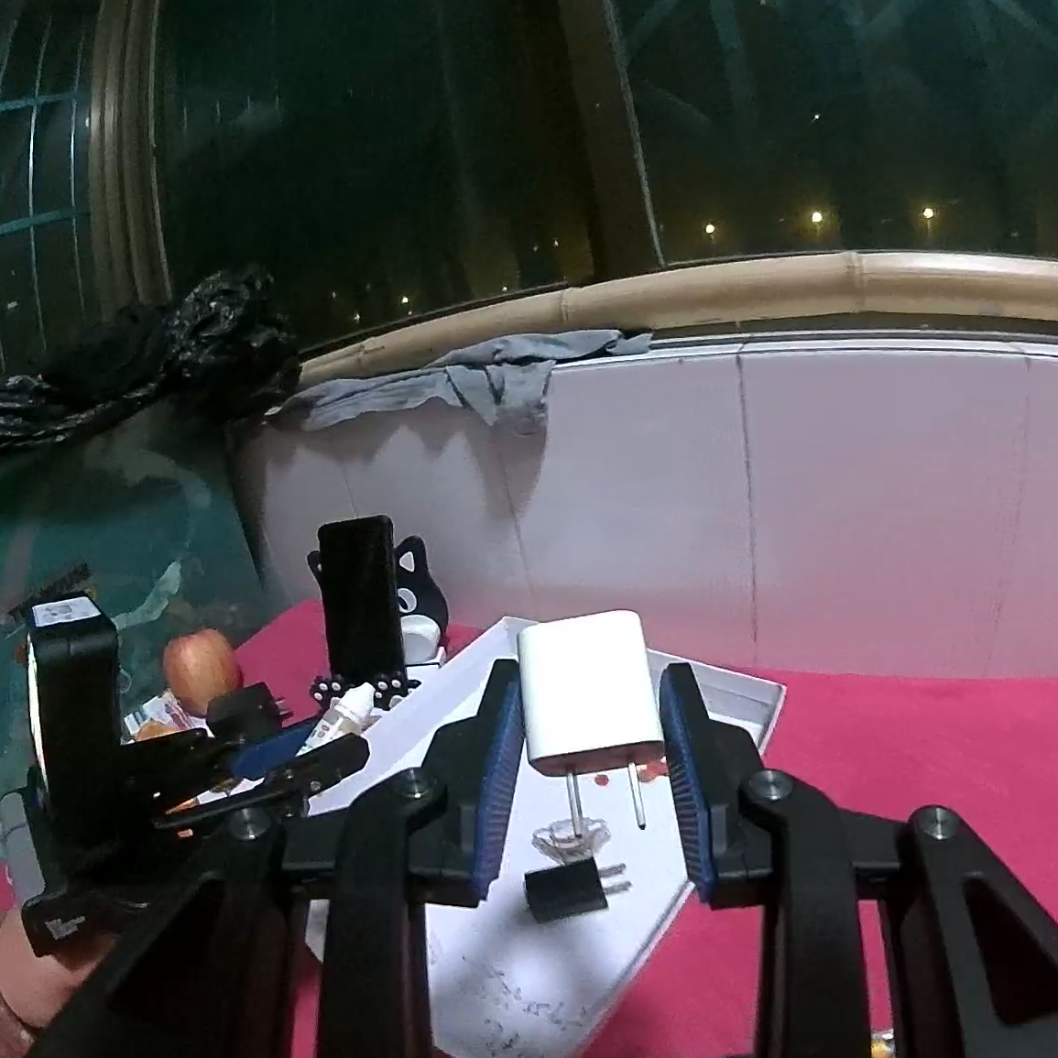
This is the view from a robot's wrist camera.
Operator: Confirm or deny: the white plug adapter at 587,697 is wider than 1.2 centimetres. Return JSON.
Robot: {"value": true}
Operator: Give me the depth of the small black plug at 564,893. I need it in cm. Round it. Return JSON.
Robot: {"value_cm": 26}
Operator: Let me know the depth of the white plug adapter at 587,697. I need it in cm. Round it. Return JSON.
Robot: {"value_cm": 11}
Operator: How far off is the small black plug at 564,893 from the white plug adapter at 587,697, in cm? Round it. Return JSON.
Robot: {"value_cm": 23}
